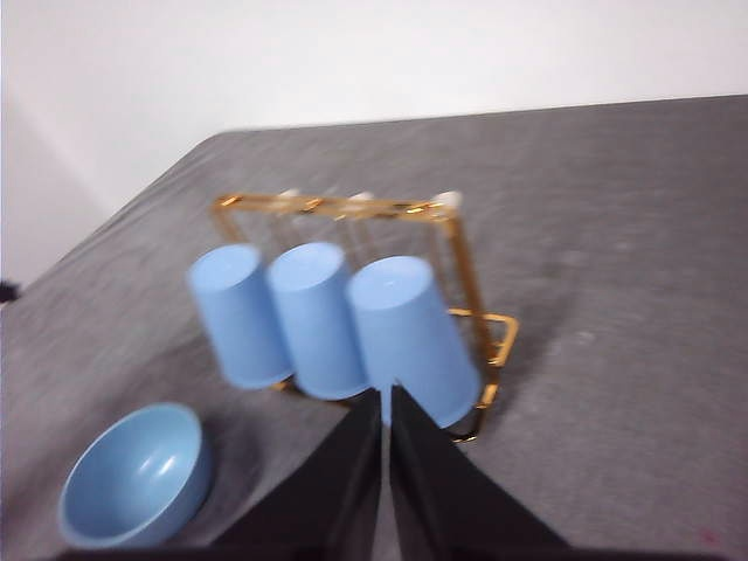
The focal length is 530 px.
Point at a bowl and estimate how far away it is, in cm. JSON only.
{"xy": [134, 473], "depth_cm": 46.2}
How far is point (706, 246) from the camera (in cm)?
47.0
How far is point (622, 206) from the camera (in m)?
0.543
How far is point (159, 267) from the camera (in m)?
0.760
